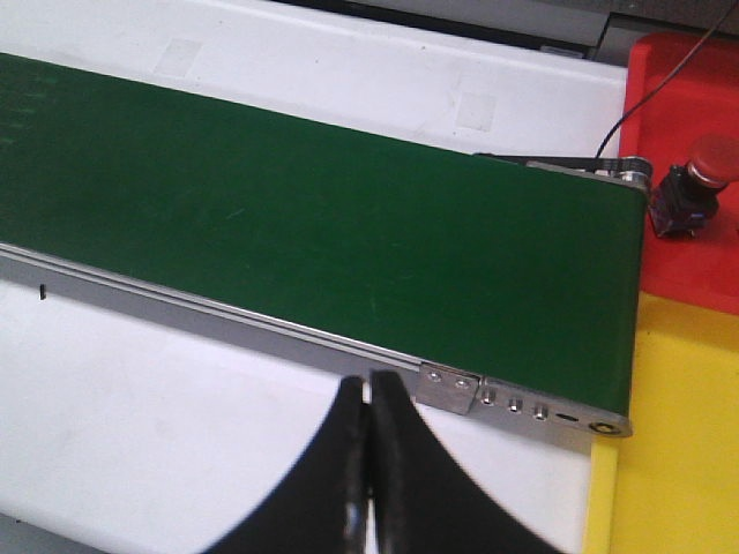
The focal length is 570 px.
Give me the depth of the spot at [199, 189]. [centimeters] about 37.0 cm
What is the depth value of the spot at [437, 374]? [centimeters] about 31.5 cm
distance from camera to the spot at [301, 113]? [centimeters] about 49.7 cm
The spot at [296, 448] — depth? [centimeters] about 35.9 cm
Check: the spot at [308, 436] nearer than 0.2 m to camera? nope
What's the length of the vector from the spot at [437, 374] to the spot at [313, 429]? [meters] about 0.099 m
